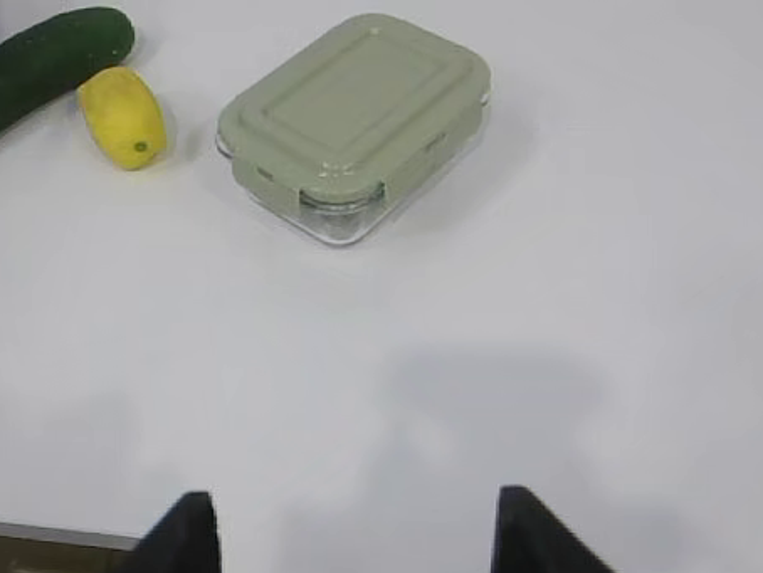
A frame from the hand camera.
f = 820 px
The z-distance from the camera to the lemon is 18.3 inches.
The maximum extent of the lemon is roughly 2.3 inches.
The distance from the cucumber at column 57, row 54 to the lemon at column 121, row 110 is 3.3 inches.
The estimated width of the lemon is 1.5 inches.
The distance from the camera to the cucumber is 20.0 inches.
